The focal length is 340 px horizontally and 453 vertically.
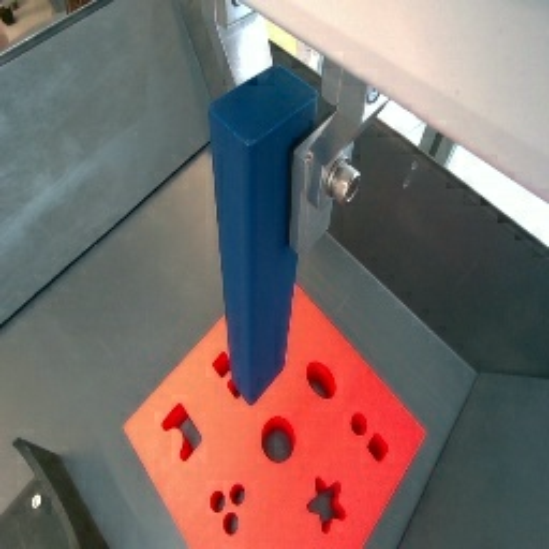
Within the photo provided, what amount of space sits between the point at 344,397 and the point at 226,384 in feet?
0.431

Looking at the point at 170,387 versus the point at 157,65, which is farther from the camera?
the point at 157,65

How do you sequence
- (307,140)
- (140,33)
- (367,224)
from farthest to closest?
(140,33), (367,224), (307,140)

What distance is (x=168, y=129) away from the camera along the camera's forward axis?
55.1 centimetres

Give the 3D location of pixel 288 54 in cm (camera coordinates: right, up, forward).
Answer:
(2.7, 22.5, 45.4)

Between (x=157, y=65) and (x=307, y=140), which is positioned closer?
(x=307, y=140)

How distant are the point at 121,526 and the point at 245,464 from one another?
0.498 feet

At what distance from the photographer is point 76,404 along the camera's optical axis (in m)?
0.412

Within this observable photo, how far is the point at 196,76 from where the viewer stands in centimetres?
57.3

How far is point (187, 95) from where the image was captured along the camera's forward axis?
0.566 meters

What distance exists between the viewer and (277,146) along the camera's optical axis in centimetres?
11.3

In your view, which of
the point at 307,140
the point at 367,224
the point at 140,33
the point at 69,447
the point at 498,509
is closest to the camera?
the point at 307,140

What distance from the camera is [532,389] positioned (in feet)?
1.238

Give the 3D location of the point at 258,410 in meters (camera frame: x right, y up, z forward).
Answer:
(-0.011, -0.111, 0.363)

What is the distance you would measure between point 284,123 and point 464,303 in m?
0.391

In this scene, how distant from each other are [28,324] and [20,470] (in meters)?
0.143

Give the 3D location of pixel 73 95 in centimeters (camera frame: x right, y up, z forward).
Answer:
(-28.1, 19.5, 48.0)

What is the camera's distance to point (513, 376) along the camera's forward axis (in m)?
0.400

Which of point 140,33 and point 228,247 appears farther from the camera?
point 140,33

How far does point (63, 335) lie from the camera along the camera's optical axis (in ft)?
1.467

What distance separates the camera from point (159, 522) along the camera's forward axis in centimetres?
36.4

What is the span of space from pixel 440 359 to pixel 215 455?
0.304m

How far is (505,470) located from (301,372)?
0.722 ft
